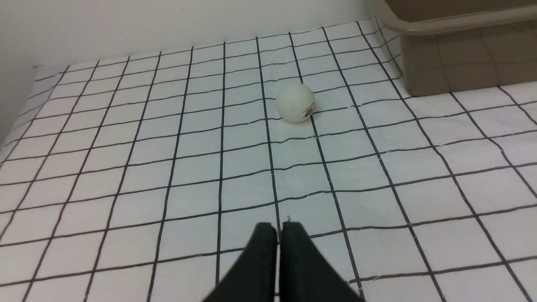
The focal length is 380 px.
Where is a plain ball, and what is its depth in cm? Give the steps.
Position in the image: (295, 100)
Edges: (279, 113), (312, 91)
Size in the image = √((312 - 279)² + (113 - 91)²) = 40 px
Physical size ≈ 3.9 cm
Distance = focal length · physical size / size in the image = 380 · 3.9 / 40 = 37.0 cm
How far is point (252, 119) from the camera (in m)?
0.40
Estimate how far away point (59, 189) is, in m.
0.36
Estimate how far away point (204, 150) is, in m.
0.38
